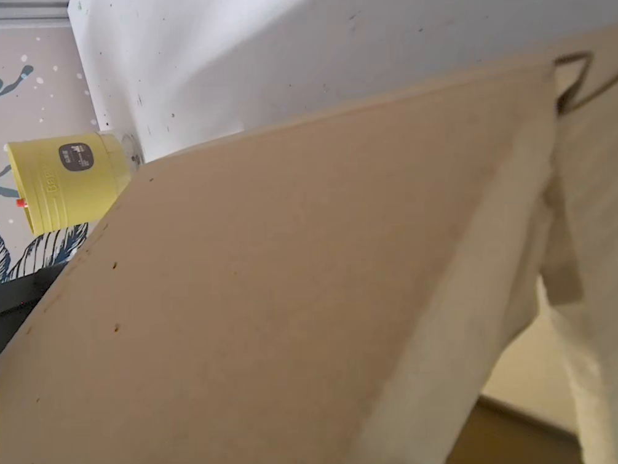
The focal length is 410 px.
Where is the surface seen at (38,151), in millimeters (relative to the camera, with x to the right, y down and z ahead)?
(-336, -94, 479)

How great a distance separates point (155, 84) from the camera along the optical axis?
1.528 feet

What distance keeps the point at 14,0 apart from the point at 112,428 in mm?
818

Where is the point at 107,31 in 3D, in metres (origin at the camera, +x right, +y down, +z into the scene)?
(-0.273, -0.252, 0.546)

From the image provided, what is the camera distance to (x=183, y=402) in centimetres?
9.3

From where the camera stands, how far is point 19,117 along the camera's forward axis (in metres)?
0.67

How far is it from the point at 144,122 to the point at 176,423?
0.50 m

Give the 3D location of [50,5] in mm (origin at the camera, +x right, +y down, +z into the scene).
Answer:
(-450, -368, 691)

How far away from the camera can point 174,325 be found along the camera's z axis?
0.12 meters

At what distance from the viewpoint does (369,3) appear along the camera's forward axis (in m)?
0.23

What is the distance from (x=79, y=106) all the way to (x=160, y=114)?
372 millimetres

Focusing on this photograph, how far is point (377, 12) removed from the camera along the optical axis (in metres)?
0.23

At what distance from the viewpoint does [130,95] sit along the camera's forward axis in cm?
53.6

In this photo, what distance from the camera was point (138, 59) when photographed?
48.9 centimetres

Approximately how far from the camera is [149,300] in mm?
140
